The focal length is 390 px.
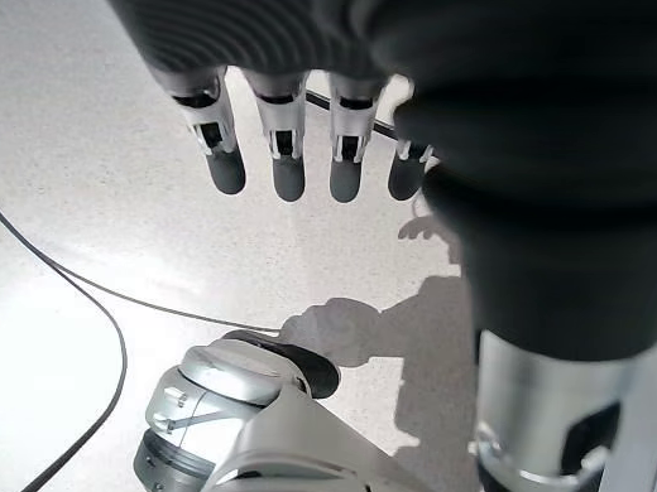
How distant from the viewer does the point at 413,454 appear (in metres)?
0.618

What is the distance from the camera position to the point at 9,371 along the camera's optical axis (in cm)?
53.4

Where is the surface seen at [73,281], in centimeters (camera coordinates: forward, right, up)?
(57.5, -39.0, -5.6)

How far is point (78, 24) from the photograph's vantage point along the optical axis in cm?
66.4

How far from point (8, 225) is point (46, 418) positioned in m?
0.297

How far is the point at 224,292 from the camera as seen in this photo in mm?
612

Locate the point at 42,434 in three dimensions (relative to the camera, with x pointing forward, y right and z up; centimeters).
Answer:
(52.1, -42.1, -27.6)

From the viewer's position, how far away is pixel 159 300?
590 millimetres

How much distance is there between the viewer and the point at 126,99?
64.8cm

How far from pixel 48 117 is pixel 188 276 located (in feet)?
1.075

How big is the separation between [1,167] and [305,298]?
50.7 cm

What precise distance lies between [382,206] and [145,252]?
0.402m

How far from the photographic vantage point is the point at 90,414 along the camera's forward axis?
0.537 metres

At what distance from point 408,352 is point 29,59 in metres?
0.772

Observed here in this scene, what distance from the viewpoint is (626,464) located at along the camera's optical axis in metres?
0.525

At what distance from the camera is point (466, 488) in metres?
0.614

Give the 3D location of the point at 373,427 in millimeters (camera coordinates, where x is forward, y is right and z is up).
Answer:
(622, 76, -307)

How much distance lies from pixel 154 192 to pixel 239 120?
0.617 feet
